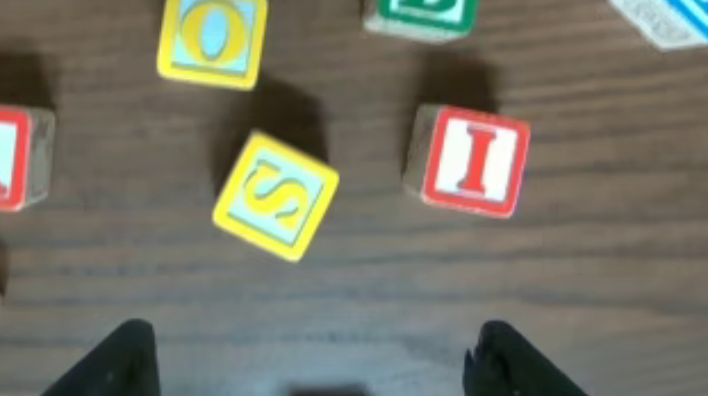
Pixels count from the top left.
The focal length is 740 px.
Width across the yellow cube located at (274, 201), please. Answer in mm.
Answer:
30 mm
